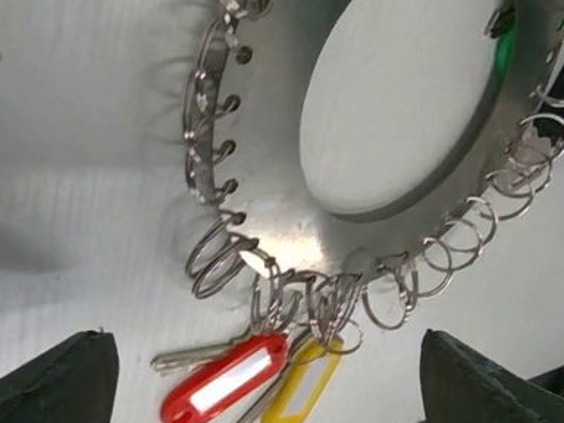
How far apart are the point at (144, 46) and the point at (85, 113) in real space, point to point? Answer in centimeters.
1.8 cm
need distance the point at (295, 91) to the point at (121, 378)
Answer in centimeters.
9.0 cm
Find the real distance, not the image one, between the point at (385, 260) and the point at (232, 197). Answer in centimeters.
7.7 cm
I want to know how far the point at (232, 197) is from the camera. Answer in centimeters.
16.1 cm
Depth to the point at (295, 91), please. Answer in centimeters.
15.9 cm
Am I right that the point at (85, 113) is closer to the camera than the point at (385, 260), or not?
Yes
Compute the depth of the point at (144, 46) in camera coordinates. Answer in centimeters.
13.2 cm
